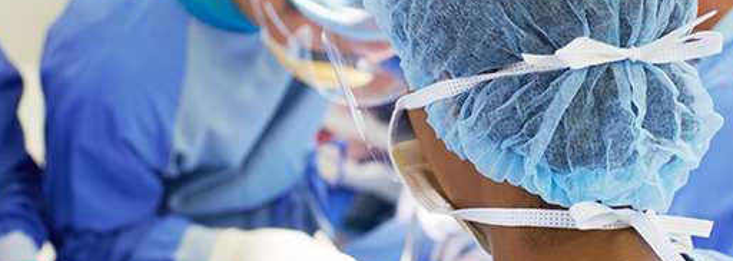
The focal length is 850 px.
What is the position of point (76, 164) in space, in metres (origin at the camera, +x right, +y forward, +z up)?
(-0.58, 1.75, -0.07)

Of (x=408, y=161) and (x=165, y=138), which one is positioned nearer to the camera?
(x=408, y=161)

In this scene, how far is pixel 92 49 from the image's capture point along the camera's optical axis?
175cm

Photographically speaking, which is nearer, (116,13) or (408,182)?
(408,182)

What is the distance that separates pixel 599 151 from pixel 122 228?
1364mm

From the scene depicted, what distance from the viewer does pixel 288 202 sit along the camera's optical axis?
2.09 meters

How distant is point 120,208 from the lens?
1.81 meters

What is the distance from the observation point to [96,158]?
175cm

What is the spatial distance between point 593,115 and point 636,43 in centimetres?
8

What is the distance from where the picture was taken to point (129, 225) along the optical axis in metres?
1.85

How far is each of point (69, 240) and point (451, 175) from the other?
1286mm

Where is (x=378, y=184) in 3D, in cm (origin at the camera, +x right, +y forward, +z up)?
(4, 236, -15)

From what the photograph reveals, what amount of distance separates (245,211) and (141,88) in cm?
44

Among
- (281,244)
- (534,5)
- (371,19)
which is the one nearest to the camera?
(534,5)

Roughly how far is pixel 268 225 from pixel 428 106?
51.9 inches

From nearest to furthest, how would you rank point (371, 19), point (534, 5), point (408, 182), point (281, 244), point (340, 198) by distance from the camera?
point (534, 5) < point (408, 182) < point (371, 19) < point (281, 244) < point (340, 198)

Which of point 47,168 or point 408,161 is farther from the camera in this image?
point 47,168

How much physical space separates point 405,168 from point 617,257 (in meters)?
0.25

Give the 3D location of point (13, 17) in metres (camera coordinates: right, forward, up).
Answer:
(-1.54, 3.84, 0.49)

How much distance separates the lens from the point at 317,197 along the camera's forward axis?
222cm

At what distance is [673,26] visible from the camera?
2.49 ft

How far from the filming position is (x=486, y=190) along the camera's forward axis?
0.81 metres

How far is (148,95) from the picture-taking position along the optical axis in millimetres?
1735
